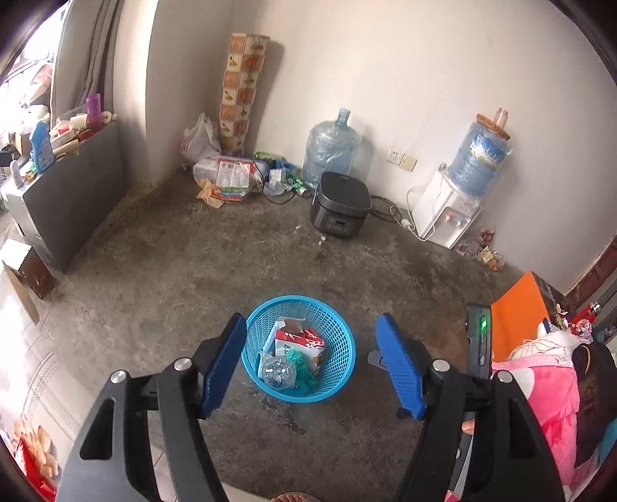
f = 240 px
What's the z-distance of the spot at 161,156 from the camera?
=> approximately 94.8 cm
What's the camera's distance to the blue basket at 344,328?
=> approximately 53.4 cm
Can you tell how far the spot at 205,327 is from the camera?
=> approximately 65.4 cm
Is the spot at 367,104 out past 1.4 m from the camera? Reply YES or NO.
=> NO
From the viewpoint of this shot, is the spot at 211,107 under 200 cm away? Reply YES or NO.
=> YES
